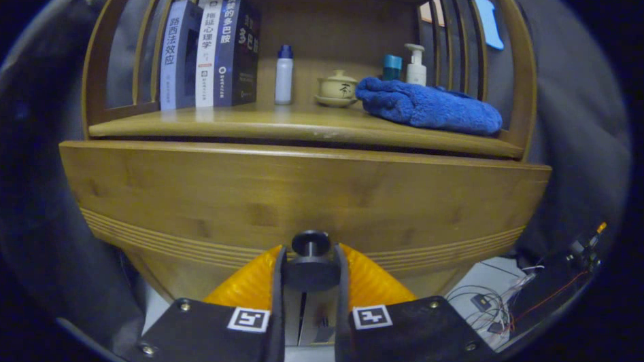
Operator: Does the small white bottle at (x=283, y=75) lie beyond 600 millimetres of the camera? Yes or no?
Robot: no
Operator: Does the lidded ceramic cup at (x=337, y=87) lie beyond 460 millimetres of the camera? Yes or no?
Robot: no
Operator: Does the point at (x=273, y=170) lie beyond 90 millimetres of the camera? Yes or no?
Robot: yes
